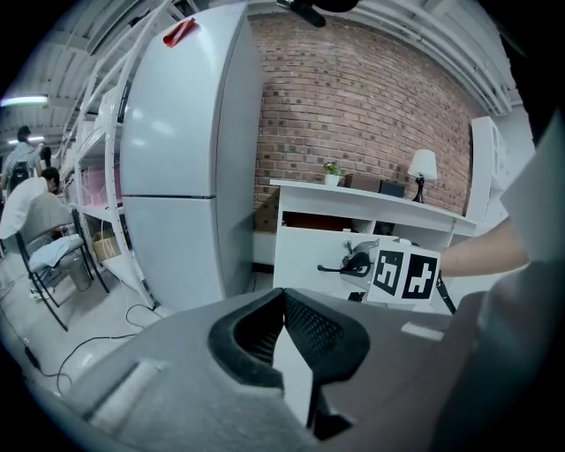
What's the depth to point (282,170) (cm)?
I'd estimate 90.6 centimeters.
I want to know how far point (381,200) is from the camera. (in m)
Somewhere near 0.378 meters.
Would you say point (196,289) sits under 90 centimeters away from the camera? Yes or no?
Yes.
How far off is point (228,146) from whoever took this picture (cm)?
I'd estimate 42.6 centimeters.
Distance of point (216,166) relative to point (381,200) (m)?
They're about 0.542 meters apart.
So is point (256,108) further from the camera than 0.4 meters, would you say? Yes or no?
Yes.
